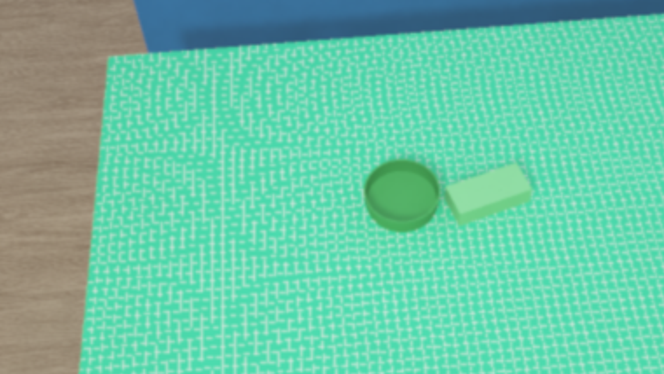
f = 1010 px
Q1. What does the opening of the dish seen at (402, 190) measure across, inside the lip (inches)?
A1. 3.2 inches.

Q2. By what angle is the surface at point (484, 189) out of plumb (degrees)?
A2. 90°.

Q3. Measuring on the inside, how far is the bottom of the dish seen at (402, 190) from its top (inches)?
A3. 0.7 inches.

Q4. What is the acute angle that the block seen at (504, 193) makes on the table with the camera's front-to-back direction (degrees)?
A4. 74°.

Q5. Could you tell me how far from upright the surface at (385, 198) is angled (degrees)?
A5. 90°.

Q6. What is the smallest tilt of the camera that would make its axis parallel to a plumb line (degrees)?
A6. 35°.

